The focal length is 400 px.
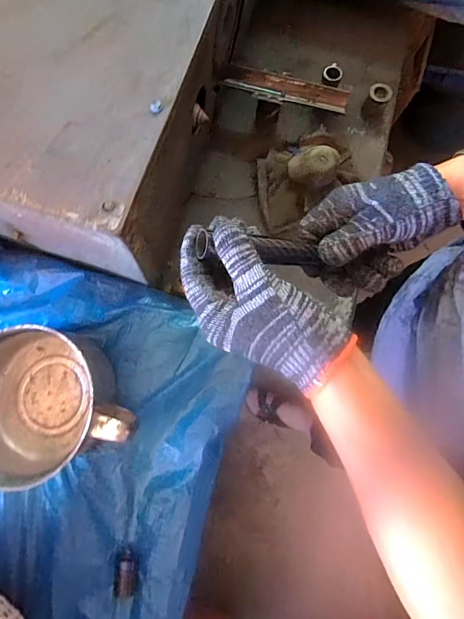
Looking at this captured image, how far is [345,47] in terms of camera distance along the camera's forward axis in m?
0.63

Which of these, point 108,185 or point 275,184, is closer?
point 108,185

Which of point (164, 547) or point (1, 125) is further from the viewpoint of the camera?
point (164, 547)

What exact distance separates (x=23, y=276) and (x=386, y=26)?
2.186ft

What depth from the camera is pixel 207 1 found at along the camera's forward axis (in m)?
0.37

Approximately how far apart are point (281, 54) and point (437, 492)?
0.60 metres

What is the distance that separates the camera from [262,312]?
27.6 centimetres

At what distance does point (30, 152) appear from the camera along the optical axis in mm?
329

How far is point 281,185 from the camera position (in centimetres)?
54.3

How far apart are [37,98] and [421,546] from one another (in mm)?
453

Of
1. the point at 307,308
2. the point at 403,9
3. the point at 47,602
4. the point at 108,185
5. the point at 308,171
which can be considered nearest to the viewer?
the point at 307,308

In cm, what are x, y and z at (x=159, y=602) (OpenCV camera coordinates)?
(-7.5, 27.9, 44.7)

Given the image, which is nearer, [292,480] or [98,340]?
[98,340]

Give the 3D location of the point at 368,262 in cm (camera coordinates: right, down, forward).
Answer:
(11.7, -4.6, 35.7)

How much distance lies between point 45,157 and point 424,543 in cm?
40.3

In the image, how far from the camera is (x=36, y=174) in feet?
1.08

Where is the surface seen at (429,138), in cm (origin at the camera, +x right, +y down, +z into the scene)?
(70.0, -62.0, 139.1)

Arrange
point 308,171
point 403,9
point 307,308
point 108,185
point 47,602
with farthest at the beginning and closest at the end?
point 403,9 → point 308,171 → point 47,602 → point 108,185 → point 307,308

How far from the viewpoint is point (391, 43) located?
0.62m

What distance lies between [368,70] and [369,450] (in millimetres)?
588

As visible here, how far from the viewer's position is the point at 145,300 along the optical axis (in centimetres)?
47.2

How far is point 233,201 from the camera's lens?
575 millimetres

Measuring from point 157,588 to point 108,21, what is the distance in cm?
56.8
